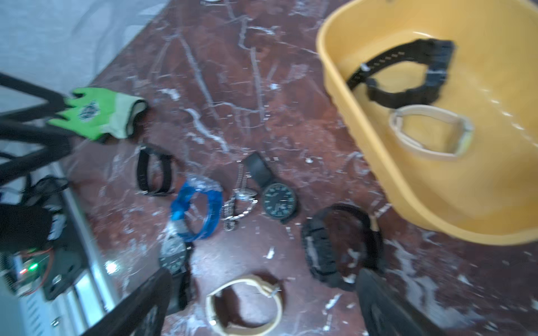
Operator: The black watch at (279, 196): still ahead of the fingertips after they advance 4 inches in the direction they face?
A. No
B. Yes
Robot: B
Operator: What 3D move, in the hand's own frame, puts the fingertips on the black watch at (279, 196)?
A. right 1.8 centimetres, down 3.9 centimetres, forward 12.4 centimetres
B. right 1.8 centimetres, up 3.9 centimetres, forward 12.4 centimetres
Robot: A
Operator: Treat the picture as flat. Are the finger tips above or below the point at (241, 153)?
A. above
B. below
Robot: B
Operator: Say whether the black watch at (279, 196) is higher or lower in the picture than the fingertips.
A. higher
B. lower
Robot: A
